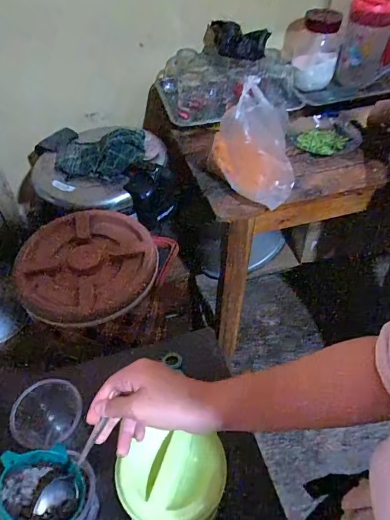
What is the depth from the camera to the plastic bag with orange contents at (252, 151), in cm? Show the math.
Edge pixels: (254, 76), (254, 202)
Physical span across the line of sight ~ 26.4 cm
Span in the image = 202 - 76 = 126 px
Focal length ~ 410 px
Distance = focal length * physical span / span in the image = 410 * 26.4 / 126 = 85.9 cm
